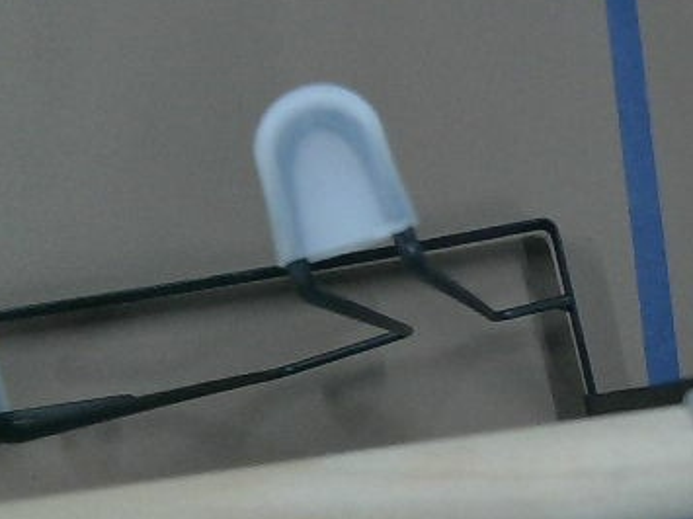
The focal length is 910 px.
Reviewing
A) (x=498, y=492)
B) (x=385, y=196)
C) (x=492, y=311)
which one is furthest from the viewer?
(x=492, y=311)

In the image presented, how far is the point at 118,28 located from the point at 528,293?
0.541ft

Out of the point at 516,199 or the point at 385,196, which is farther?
the point at 516,199

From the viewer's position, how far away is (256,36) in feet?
1.033

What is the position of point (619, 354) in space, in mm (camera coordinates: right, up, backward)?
(86, -30, -277)

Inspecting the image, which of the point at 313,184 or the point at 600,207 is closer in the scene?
the point at 313,184

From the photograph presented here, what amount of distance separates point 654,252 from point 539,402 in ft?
0.199

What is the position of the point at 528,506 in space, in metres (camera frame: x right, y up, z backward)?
(0.021, -0.028, -0.101)

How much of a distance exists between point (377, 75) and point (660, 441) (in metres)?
0.222

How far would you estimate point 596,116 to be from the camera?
0.292 meters

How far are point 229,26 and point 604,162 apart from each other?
13.3 cm

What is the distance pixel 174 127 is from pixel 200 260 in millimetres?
46

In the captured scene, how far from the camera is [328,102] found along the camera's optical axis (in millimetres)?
135

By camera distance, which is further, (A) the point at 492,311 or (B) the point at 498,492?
(A) the point at 492,311

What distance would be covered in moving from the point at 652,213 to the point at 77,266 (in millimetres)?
188

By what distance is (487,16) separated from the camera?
0.304 m

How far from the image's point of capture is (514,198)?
29.1cm

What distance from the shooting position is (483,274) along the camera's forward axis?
288 millimetres

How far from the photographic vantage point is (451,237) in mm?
283

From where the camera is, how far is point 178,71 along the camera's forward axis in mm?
317

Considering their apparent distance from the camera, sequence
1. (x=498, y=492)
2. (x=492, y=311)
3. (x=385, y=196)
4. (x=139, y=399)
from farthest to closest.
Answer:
1. (x=139, y=399)
2. (x=492, y=311)
3. (x=385, y=196)
4. (x=498, y=492)

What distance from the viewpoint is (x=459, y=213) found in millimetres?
293

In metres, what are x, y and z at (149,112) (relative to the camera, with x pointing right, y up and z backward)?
(-0.065, 0.049, -0.316)
